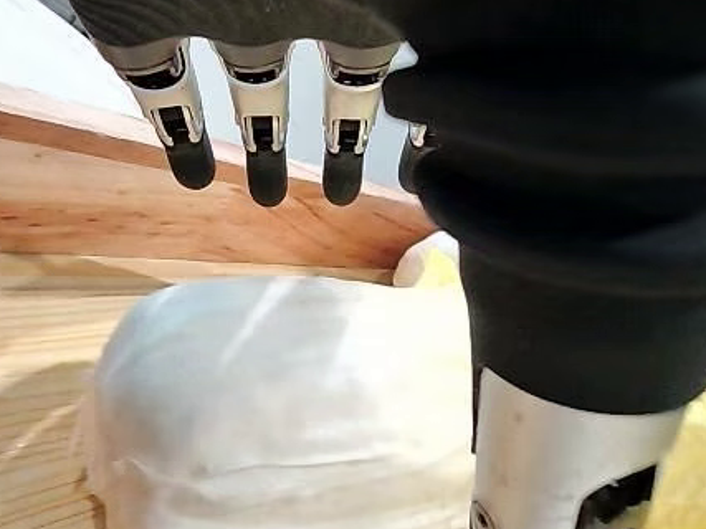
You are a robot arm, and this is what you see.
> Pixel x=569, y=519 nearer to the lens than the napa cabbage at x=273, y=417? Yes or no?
yes
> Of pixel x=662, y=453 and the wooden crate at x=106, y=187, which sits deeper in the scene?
wooden crate at x=106, y=187
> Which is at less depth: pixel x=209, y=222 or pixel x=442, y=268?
pixel x=209, y=222
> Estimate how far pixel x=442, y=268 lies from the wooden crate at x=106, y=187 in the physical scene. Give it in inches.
7.4
